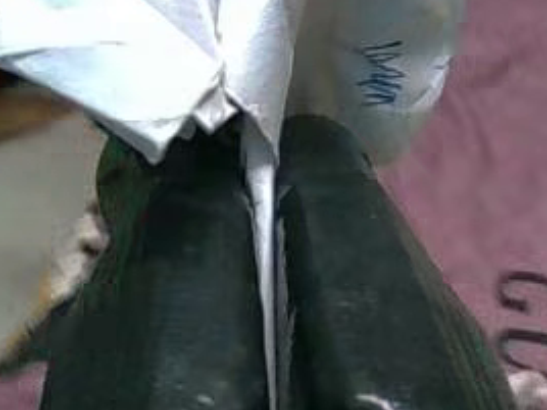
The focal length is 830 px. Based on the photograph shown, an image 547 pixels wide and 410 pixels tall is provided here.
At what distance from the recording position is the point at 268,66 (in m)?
0.078

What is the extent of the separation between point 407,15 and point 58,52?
5.2 centimetres

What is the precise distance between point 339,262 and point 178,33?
0.026 metres

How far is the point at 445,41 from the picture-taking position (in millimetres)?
115

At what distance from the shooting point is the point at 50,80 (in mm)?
74

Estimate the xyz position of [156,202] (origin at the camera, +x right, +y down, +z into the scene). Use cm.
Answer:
(-1.0, 0.0, 7.0)

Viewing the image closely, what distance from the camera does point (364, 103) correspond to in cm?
11.9

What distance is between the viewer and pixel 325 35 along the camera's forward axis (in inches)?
4.31

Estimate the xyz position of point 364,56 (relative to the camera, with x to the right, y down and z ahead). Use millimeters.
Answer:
(12, -20, 114)

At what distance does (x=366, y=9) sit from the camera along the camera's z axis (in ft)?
0.352

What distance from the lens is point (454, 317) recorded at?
0.066m

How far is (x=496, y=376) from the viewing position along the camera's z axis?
67mm

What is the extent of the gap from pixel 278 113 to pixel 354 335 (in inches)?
1.01

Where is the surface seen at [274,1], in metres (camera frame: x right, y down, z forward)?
(0.000, -0.020, 0.080)

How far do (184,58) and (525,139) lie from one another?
1.961 ft

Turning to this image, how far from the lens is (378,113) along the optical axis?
0.121m
